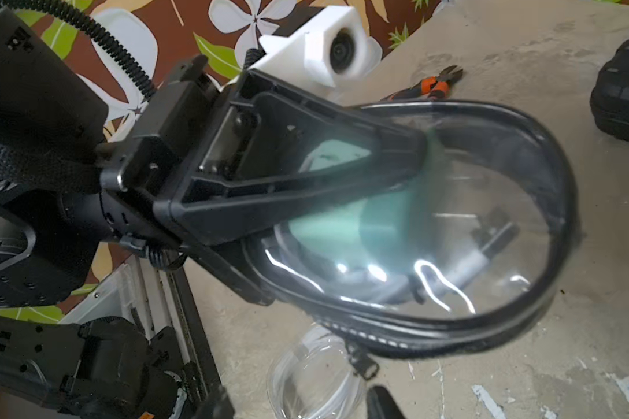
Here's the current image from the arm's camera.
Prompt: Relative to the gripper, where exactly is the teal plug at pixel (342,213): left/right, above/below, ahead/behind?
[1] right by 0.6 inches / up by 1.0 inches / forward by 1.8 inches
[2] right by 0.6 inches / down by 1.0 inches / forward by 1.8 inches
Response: 1

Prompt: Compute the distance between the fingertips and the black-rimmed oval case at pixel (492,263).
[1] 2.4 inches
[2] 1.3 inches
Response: 1

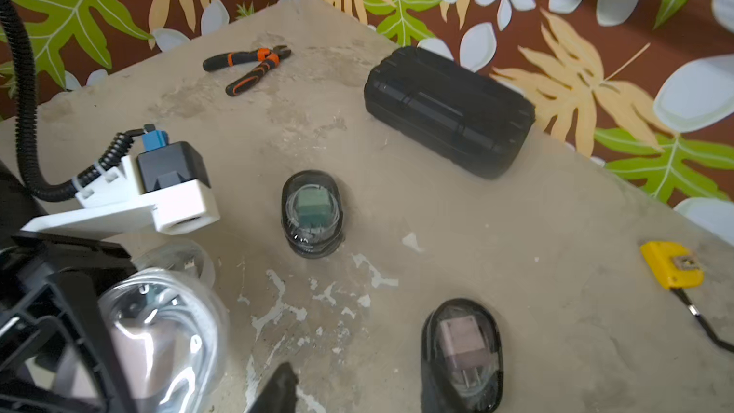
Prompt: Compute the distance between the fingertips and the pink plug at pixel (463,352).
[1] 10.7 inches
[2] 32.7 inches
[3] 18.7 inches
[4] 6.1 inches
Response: 1

